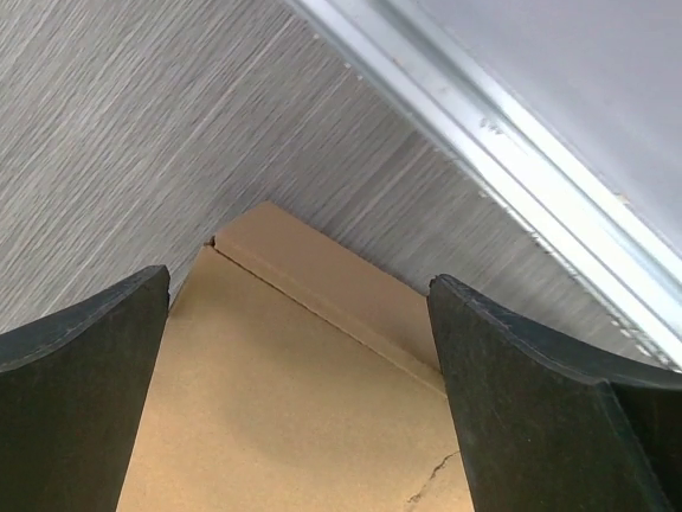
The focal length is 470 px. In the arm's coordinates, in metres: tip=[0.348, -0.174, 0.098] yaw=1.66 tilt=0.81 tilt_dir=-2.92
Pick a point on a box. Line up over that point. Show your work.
Box: pixel (296, 394)
Spot straight below the gripper: (296, 283)
Offset right in the picture ≈ 0.000 m
Offset up in the picture ≈ -0.037 m
Picture right, in the arm's axes = (cos(yaw), sin(yaw)) = (cos(1.66), sin(1.66)) = (-0.089, 0.996)
Picture up, in the arm's axes = (-sin(yaw), cos(yaw)) = (-0.996, -0.089)
Move = offset right × picture right + offset up × picture up = 0.000 × (-0.089, 0.996) + (-0.037) × (-0.996, -0.089) = (0.037, 0.003) m
New position = tip + move = (0.348, -0.174) + (0.037, 0.003) = (0.385, -0.171) m
Length of the move = √(0.037² + 0.003²) = 0.037 m
Lined up before moving (within 0.02 m)? 0.037 ≥ 0.02, so no
